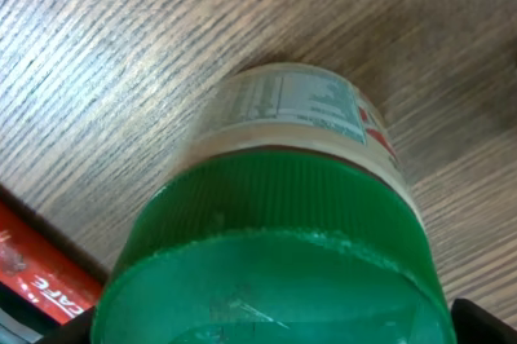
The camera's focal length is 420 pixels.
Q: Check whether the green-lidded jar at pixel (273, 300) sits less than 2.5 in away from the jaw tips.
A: Yes
